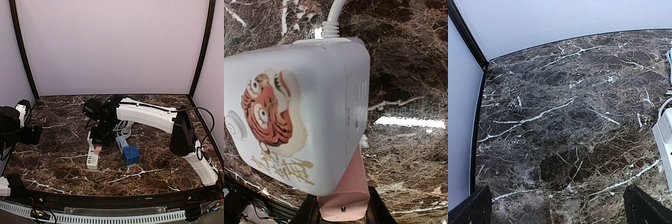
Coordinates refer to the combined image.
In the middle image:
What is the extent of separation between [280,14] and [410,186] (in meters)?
0.227

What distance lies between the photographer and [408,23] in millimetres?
95

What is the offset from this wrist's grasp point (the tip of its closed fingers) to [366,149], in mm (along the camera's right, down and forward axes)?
(26, -15, 61)

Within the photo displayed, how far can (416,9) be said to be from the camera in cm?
8.8

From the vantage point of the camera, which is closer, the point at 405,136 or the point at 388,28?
the point at 388,28

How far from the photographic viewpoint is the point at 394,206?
18.4 cm

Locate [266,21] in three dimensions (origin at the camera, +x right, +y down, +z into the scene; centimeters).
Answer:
(-6.8, -8.6, 12.8)

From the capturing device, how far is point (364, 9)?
0.329 feet

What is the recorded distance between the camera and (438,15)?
0.275 feet

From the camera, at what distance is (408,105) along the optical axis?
0.398ft

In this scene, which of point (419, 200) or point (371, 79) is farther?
point (419, 200)

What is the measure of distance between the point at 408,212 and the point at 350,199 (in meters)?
0.175

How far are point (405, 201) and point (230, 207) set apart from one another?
0.387 meters

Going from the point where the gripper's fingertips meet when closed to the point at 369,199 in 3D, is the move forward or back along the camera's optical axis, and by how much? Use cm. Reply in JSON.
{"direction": "back", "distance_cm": 1.9}

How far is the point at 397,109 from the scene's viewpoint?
0.415 ft

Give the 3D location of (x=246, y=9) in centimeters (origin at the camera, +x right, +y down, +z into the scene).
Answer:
(-9.6, -10.8, 12.7)

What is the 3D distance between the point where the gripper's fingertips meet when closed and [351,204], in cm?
1.8

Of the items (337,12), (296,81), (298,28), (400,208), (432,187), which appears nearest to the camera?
(296,81)

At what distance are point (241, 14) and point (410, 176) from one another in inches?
10.18

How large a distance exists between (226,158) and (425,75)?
1.282ft

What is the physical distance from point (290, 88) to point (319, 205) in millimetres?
69

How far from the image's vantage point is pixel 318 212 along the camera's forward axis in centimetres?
7.7

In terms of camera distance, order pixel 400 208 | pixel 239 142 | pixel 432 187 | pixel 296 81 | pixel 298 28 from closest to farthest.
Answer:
pixel 296 81 < pixel 239 142 < pixel 298 28 < pixel 432 187 < pixel 400 208

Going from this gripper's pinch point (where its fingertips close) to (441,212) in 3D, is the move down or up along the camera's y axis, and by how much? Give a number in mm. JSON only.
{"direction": "down", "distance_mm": 95}

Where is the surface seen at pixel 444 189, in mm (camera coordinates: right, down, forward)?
(130, 94, 146)

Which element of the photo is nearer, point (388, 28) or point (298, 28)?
point (388, 28)

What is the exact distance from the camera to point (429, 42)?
95mm
